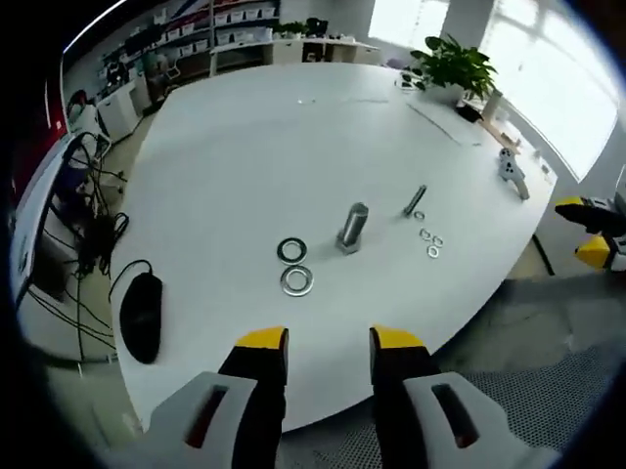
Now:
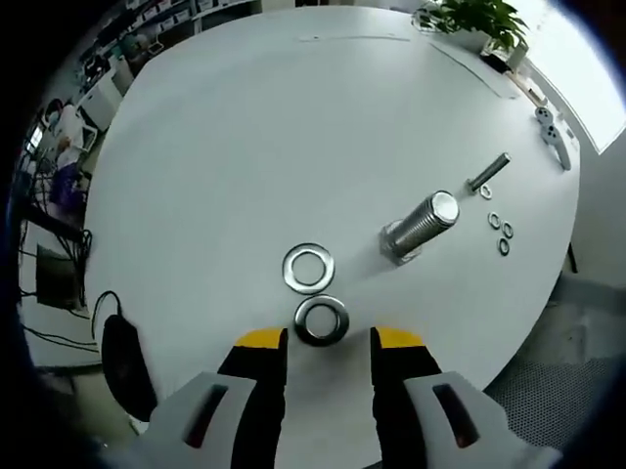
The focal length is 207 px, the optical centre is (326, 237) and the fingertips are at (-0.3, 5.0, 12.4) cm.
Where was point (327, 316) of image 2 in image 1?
[301, 279]
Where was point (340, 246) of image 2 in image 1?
[312, 239]
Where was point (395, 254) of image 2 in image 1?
[344, 246]
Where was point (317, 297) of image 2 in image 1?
[295, 267]
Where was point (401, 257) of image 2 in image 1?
[347, 247]
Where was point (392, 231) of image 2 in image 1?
[342, 231]
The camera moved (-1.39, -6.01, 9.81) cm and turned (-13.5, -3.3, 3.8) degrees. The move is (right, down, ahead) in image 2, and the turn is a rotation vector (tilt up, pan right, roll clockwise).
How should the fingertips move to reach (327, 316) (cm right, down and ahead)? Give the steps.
Match in image 1: (301, 279)
Lens distortion: small
Corrected for the turn = (301, 279) rotated by (13.5, 3.3, -3.8) degrees = (315, 231)
Disparity in y = 231 - 316 = -85 px
Pixels from centre = 231 - 237 = -6 px
Depth = (focal length · move down - pixels from centre · move ahead) / disparity = (207 · (-6.01) - (-6) · 9.81) / (-85) = (-1244.07 - (-58.86)) / (-85) = -1185.21 / (-85) = 13.9 cm
Right of the camera ≈ 0.1 cm
Down from the camera ≈ 5.6 cm
From the fingertips = (right, down, depth) - fingertips = (0.1, 5.6, 13.9) - (-0.3, 5.0, 12.4) = (0.4, 0.6, 1.5) cm
Between the fingers? maybe
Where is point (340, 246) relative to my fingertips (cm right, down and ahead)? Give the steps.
Match in image 1: (312, 239)
Lens distortion: small
Corrected for the turn = (312, 239) rotated by (13.5, 3.3, -3.8) degrees = (322, 190)
Disparity in y = 190 - 246 = -56 px
Pixels from centre = 190 - 237 = -47 px
Depth = (focal length · move down - pixels from centre · move ahead) / disparity = (207 · (-6.01) - (-47) · 9.81) / (-56) = (-1244.07 - (-461.07)) / (-56) = -783 / (-56) = 14.0 cm
Right of the camera = (x - centre x) · depth / focal length = (340 - 326) · 14.0 / 207 = 0.9 cm
Down from the camera = (y - centre y) · depth / focal length = (246 - 237) · 14.0 / 207 = 0.6 cm
From the fingertips = (right, down, depth) - fingertips = (0.9, 0.6, 14.0) - (-0.3, 5.0, 12.4) = (1.2, -4.4, 1.6) cm
Between the fingers? no
